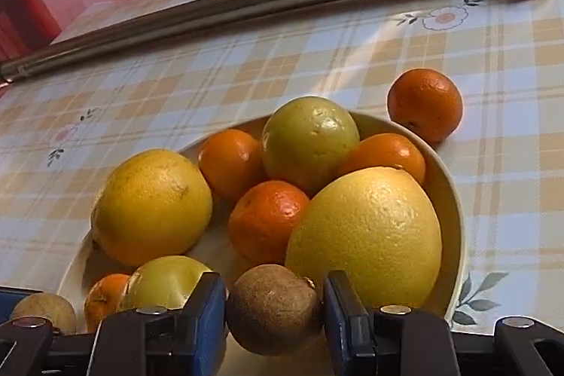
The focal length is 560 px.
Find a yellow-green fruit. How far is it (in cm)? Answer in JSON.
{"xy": [373, 227], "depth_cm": 18.6}
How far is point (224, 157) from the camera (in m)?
0.28
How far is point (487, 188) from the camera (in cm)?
24.2
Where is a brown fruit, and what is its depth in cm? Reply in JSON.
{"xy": [272, 309], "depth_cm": 12.7}
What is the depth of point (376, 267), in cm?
18.2
